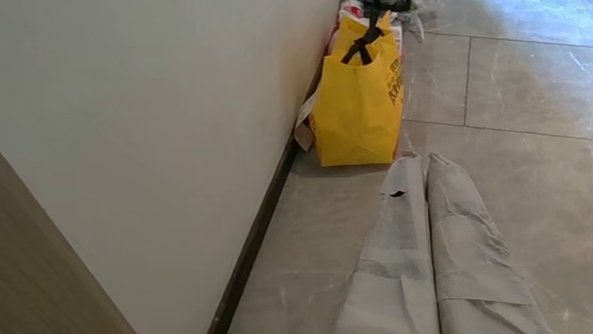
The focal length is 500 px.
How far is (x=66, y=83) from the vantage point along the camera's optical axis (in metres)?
0.478

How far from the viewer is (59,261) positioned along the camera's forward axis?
23.5 centimetres

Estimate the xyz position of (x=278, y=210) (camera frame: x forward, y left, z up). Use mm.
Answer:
(1019, 33, -89)

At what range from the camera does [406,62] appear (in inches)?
53.56

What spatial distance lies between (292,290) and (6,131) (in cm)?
55.7

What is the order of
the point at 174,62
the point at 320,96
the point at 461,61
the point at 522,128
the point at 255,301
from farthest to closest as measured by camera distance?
the point at 461,61
the point at 522,128
the point at 320,96
the point at 255,301
the point at 174,62

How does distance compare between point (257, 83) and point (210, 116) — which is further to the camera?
point (257, 83)

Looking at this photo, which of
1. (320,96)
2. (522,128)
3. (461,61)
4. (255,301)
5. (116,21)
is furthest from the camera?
(461,61)

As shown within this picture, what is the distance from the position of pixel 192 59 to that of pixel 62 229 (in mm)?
283

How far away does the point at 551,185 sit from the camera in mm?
978

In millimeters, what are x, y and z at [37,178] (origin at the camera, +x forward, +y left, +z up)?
(455, 213, -11)

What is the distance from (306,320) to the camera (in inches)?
32.73

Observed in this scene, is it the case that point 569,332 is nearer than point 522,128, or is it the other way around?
point 569,332

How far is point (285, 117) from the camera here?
106.9 cm

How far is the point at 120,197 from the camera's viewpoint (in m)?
0.562

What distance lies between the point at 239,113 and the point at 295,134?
0.290 metres

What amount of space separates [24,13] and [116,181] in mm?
186

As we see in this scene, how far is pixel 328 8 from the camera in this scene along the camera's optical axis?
1324 millimetres

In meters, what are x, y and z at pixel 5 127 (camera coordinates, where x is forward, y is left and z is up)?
(0.422, 0.219, 0.028)

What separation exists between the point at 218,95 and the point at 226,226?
0.692ft

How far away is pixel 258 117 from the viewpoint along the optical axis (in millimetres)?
925

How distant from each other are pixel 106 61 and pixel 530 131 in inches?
36.50

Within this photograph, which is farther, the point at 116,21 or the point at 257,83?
the point at 257,83
